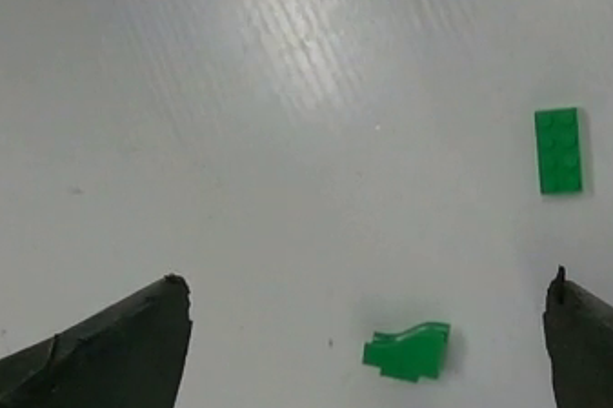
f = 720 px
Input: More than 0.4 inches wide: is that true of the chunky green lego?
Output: Yes
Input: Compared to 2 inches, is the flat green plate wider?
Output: No
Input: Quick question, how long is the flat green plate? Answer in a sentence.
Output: From one end to the other, the flat green plate is roughly 1.3 inches.
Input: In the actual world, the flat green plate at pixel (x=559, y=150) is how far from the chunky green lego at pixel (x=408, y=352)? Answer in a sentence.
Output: The distance from the flat green plate to the chunky green lego is 3.9 inches.
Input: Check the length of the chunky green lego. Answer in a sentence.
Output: The longest measurement of the chunky green lego is around 1.3 inches.
